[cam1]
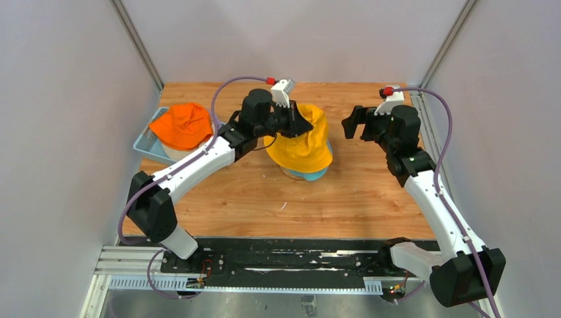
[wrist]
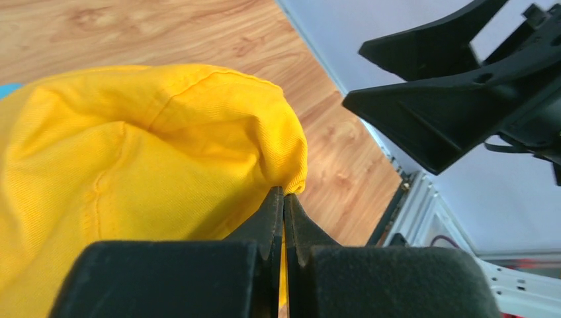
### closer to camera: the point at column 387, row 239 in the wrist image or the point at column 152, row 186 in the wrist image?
point at column 152, row 186 in the wrist image

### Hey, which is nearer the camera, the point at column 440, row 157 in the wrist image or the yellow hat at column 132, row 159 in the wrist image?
yellow hat at column 132, row 159 in the wrist image

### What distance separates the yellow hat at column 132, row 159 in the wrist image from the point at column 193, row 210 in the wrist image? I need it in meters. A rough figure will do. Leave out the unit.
0.04

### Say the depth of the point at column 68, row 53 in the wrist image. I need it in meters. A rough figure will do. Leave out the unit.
0.36

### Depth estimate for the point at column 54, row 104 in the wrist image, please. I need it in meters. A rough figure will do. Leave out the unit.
0.14

